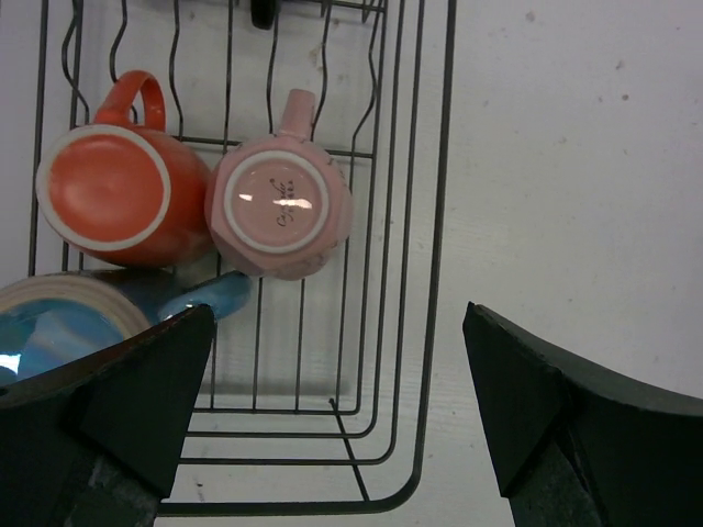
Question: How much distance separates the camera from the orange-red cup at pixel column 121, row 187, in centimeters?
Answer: 19 cm

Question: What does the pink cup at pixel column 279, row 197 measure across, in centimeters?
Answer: 7 cm

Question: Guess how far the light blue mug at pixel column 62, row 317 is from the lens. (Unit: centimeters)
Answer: 18 cm

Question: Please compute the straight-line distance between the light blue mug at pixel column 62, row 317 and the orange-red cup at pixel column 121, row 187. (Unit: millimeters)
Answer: 62 mm

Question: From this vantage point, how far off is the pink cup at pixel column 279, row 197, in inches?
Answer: 8 in

